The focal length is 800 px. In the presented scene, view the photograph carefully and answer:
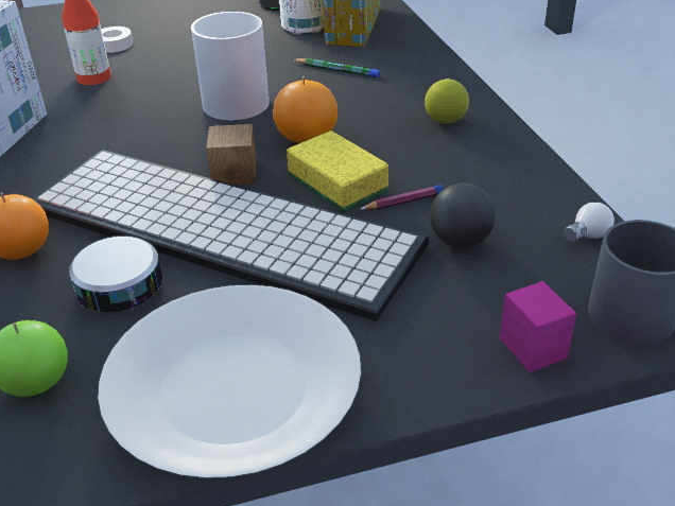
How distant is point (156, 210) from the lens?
87.5cm

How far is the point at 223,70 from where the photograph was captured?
1.02 meters

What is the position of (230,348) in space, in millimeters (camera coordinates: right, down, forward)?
(-96, 86, 717)

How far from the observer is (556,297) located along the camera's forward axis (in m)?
0.68

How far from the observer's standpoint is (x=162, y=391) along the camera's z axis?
0.68 meters

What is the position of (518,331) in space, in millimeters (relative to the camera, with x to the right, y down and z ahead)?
(156, 68, 686)

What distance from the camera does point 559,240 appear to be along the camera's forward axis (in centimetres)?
83.6

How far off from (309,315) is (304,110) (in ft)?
1.07

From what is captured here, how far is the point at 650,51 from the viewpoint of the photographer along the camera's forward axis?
2.71 m

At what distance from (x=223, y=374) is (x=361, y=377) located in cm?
12.0

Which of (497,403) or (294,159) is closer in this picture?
(497,403)

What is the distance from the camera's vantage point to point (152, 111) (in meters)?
1.09

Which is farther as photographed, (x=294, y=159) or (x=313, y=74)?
(x=313, y=74)

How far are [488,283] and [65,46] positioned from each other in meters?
0.85

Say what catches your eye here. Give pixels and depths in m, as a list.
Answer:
- keyboard (239, 231): 0.835 m
- can (116, 275): 0.755 m
- bulb (590, 222): 0.812 m
- mug (230, 65): 1.017 m

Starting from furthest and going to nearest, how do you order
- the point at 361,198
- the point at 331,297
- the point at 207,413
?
the point at 361,198 > the point at 331,297 > the point at 207,413

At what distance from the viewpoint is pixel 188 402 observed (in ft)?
2.19

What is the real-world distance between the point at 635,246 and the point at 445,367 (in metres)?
0.22
